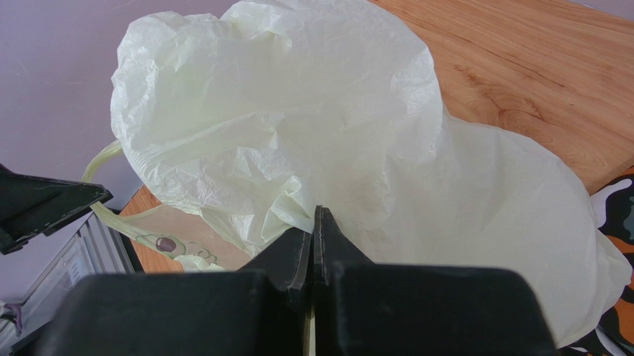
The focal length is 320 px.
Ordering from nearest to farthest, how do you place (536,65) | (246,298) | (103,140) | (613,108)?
(246,298)
(613,108)
(536,65)
(103,140)

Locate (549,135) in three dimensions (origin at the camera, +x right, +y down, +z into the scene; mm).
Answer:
(262, -46, 350)

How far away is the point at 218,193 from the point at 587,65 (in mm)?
426

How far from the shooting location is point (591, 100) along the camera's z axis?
0.342 m

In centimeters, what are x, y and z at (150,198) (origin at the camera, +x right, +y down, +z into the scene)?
(-31.2, 4.2, 61.2)

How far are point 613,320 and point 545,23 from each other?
13.06 inches

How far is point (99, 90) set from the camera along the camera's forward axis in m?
0.534

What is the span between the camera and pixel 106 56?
0.509 metres

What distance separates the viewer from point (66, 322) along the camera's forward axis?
0.103 feet

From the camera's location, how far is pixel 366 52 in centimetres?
17.0

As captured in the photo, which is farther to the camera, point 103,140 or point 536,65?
point 103,140

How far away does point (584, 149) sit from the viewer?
33.2 centimetres

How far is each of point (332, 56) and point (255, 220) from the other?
0.094 meters

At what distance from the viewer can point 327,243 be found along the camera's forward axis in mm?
96

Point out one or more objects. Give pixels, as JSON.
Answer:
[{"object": "bag", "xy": [297, 142]}]

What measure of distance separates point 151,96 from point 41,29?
45.3cm

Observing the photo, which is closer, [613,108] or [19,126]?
[613,108]

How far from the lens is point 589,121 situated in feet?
1.105
